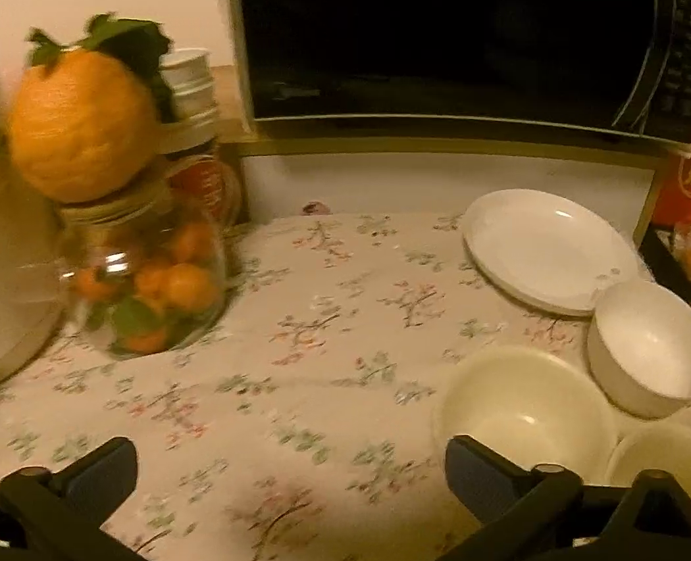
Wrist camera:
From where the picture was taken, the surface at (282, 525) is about 251 mm away.
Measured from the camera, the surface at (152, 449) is 281 mm away.
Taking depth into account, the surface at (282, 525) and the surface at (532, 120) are 374 mm apart.
